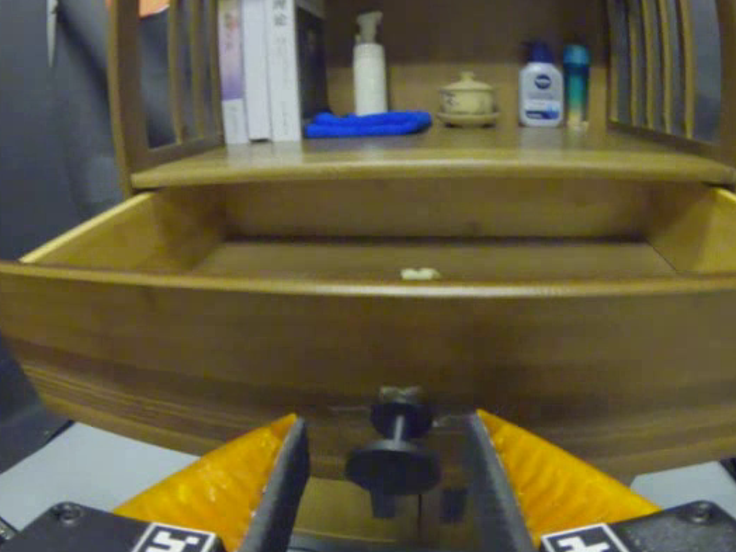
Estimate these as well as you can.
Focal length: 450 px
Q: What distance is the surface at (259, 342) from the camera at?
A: 0.163 meters
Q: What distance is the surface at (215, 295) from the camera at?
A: 0.156 meters
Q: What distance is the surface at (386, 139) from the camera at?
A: 0.461 meters
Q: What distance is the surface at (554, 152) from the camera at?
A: 0.352 meters
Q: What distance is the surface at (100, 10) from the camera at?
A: 0.775 meters
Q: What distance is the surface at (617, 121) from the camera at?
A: 0.547 meters
